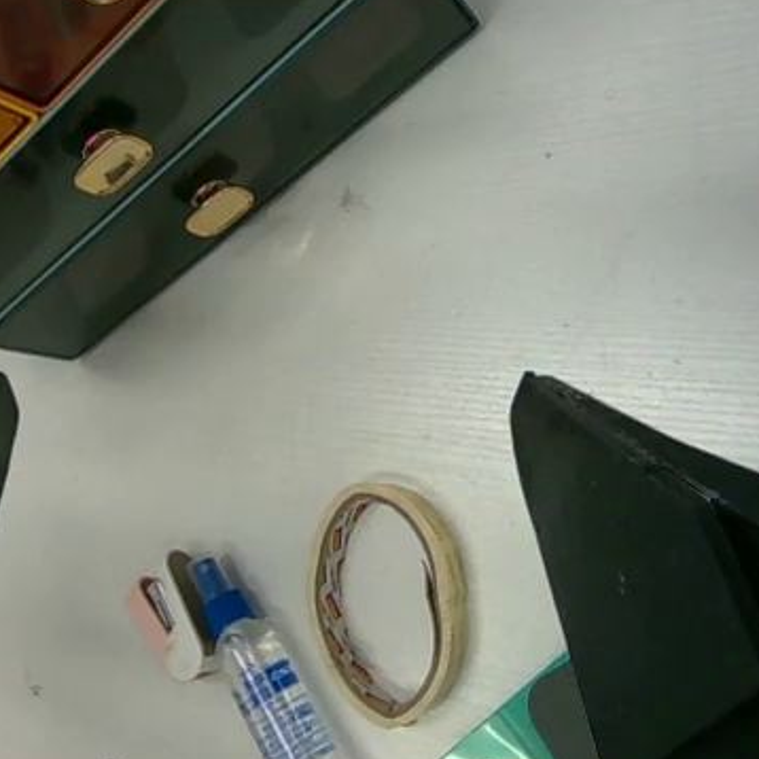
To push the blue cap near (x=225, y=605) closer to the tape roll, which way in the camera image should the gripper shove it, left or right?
right

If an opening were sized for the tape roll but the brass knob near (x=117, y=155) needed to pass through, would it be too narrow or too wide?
too wide

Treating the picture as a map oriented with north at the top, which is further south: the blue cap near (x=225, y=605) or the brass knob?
the blue cap

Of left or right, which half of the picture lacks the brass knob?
right

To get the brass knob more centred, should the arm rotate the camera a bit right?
no

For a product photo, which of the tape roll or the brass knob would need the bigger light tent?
the tape roll

